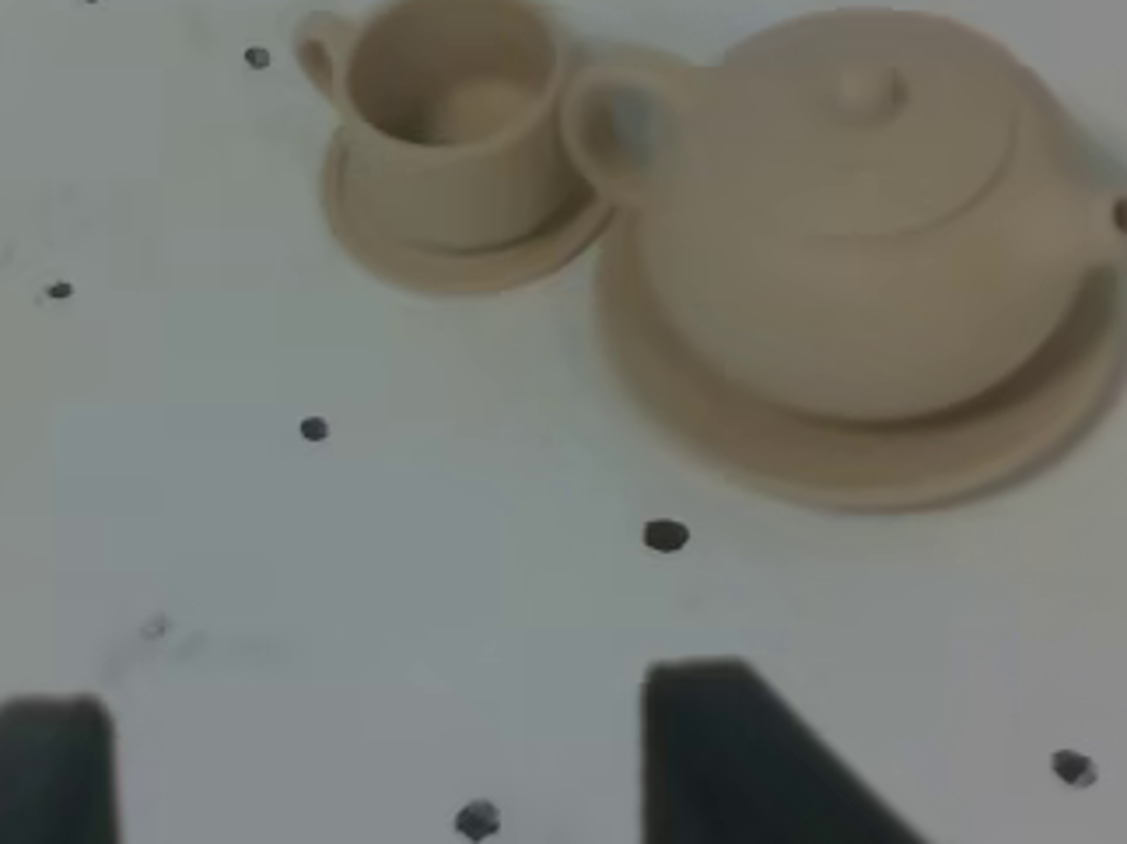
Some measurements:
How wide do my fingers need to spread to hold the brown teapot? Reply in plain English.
That'd be about 3.3 inches.
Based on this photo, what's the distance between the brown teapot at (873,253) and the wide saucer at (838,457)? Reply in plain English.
2.1 inches
